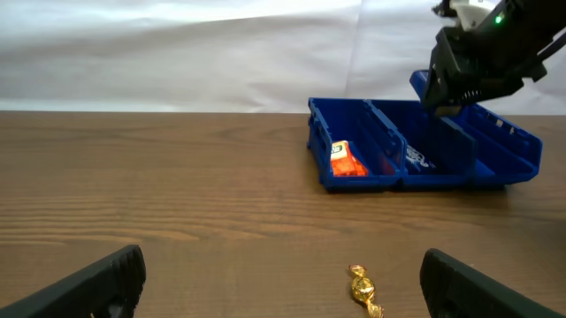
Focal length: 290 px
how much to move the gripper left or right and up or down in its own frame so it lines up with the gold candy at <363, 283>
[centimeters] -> 7.2 cm to the right, 14.6 cm down
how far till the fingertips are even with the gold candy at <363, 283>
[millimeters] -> 118 mm
